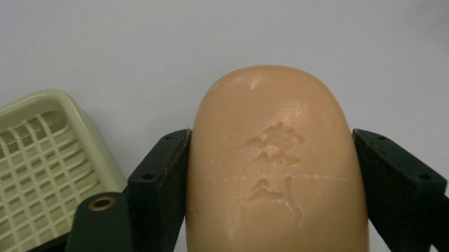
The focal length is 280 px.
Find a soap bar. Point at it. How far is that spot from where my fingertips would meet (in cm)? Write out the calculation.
Where the fingertips would meet: pixel (265, 151), depth ≈ 11.4 cm
Soap bar: pixel (277, 213), depth ≈ 7.2 cm
Ahead = object depth − fingertip depth = 7.2 − 11.4 = -4.2 cm
Right of the fingertips ≈ -0.1 cm
Down from the fingertips ≈ 1.3 cm
Distance = √(ahead² + right² + down²) = √((-4.2)² + (-0.1)² + 1.3²) = 4.4 cm
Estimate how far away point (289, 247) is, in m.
0.069
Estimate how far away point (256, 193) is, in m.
0.074
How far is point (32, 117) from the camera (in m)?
0.185
